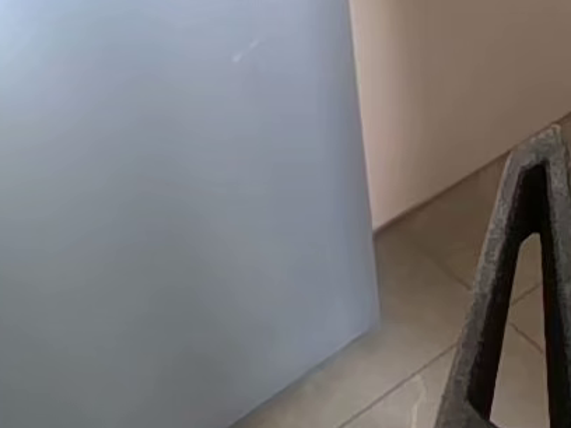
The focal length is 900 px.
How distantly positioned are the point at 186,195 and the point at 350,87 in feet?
0.618

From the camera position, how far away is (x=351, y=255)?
1055 mm

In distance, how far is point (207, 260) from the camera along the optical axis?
0.929m

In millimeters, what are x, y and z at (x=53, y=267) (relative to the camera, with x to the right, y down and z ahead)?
(-191, 44, 833)

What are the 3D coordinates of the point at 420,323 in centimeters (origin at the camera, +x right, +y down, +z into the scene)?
(17.7, 14.5, 119.6)

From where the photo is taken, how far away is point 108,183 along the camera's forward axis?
2.663ft

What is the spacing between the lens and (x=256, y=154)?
2.892 ft

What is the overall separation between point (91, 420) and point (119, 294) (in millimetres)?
157

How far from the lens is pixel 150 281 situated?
0.903 meters

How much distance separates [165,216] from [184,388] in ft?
0.796

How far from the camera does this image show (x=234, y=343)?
102.3 cm

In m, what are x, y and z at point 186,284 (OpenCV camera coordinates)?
(-0.093, 0.068, 0.933)

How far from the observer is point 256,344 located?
1049 mm

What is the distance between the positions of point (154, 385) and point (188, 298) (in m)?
0.113

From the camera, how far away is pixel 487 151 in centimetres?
123.4

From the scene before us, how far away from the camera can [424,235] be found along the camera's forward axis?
128.1cm

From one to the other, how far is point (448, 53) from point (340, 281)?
30.2 cm

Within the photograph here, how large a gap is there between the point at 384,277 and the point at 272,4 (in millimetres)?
548
